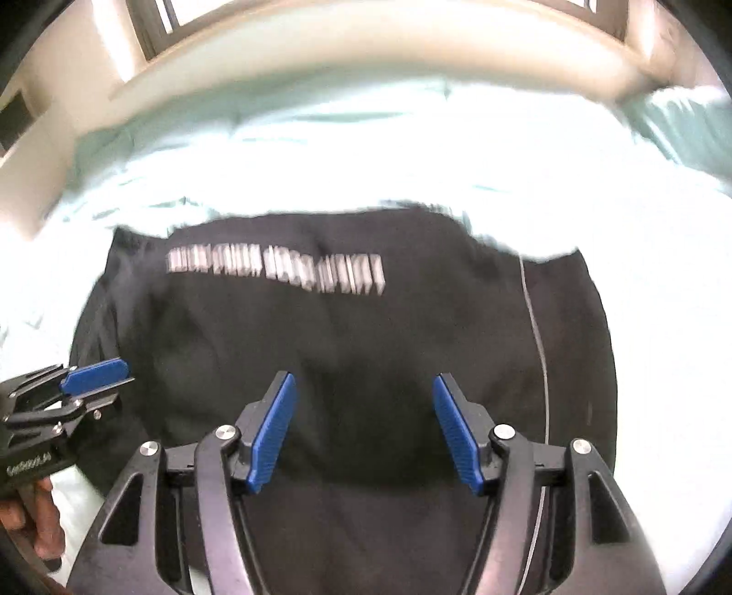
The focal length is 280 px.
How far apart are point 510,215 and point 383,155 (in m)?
0.15

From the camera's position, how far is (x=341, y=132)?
12.24 inches

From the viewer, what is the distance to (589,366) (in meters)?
0.15

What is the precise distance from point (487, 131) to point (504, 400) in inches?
12.28

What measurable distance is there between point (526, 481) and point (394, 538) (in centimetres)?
12.5

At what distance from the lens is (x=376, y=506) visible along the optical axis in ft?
0.46

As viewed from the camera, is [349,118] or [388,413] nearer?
[388,413]

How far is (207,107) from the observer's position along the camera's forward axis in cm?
41.0

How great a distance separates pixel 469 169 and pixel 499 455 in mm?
281

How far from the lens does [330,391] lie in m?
0.16

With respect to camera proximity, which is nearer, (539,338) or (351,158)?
(539,338)

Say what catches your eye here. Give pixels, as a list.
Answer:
- headboard (366,50)

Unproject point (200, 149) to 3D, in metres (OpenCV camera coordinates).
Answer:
(-0.271, -0.258, 0.353)

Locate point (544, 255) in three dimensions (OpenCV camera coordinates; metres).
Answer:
(0.160, -0.046, 0.212)

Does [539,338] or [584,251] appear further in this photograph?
[584,251]

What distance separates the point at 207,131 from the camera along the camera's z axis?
377 mm

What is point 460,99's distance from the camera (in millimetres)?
304

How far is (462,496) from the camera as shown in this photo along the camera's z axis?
134 mm
